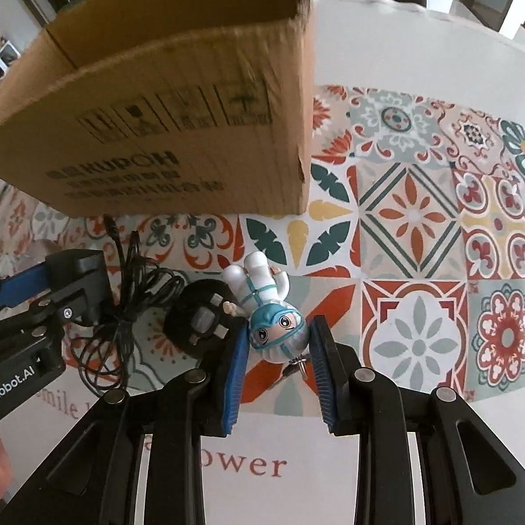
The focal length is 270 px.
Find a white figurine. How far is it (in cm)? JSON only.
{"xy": [277, 325], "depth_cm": 10.8}
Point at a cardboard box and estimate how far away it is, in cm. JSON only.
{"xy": [166, 94], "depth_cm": 7.9}
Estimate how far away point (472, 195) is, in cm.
19.2
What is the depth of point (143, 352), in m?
0.184
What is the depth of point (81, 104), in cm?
7.6
